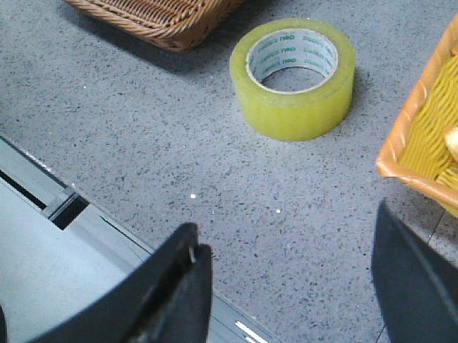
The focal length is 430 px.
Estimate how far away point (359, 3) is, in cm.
49.8
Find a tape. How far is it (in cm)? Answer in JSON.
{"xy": [278, 45], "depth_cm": 41.9}
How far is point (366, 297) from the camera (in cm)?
30.7
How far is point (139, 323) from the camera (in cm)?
7.0
